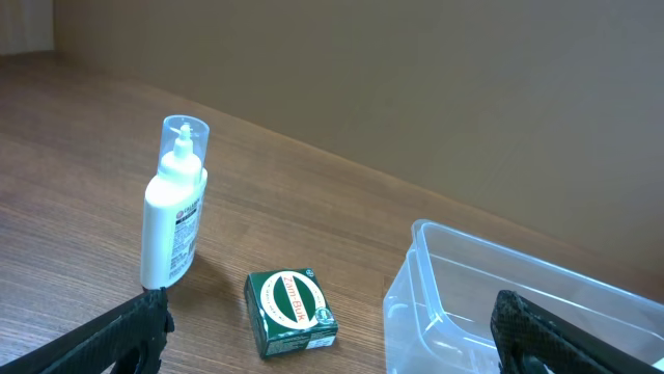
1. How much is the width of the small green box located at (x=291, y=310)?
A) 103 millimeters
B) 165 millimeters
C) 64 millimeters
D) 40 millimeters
C
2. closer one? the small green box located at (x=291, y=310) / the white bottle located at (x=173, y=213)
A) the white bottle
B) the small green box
A
